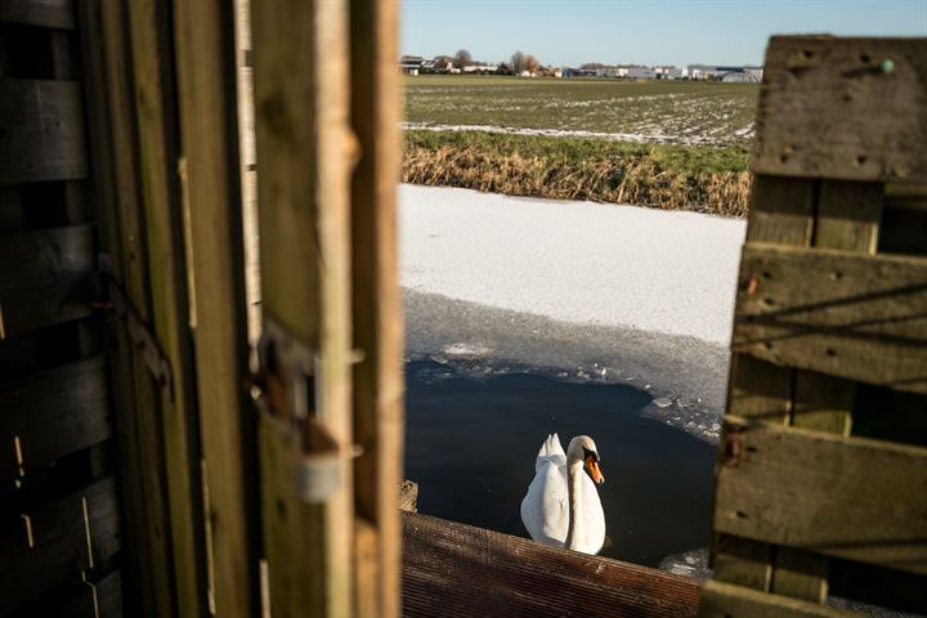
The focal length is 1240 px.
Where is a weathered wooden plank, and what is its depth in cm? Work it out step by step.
Position in the image: (760, 376)
Edges: (740, 585), (787, 179)
Span in pixels = √((787 − 740)² + (585 − 179)²) = 409 px
Actual span ≈ 42.0 cm
Distance = focal length × actual span ÷ span in pixels = 1240 × 42.0 ÷ 409 = 127.3 cm
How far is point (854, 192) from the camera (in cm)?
126.2
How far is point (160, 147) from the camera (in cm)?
124.2
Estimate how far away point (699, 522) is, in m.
1.785
